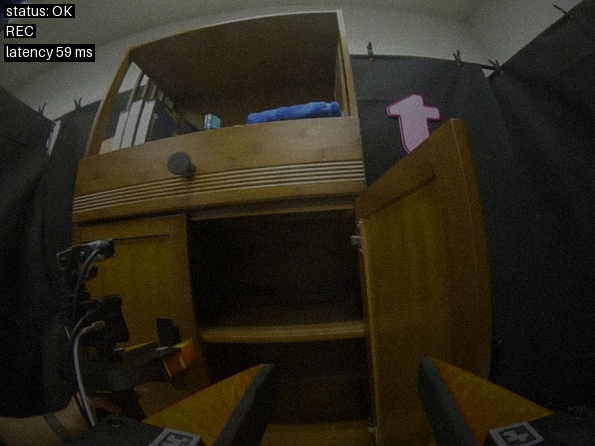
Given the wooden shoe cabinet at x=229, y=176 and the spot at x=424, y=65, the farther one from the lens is the spot at x=424, y=65.
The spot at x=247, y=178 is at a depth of 24.4 cm.
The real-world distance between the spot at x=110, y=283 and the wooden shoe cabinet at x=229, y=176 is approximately 17.0 cm.
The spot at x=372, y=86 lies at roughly 54.1 cm from the camera.
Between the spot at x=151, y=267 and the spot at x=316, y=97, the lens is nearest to the spot at x=151, y=267.
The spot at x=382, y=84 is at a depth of 54.2 cm.
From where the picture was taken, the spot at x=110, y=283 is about 24.8 cm away.
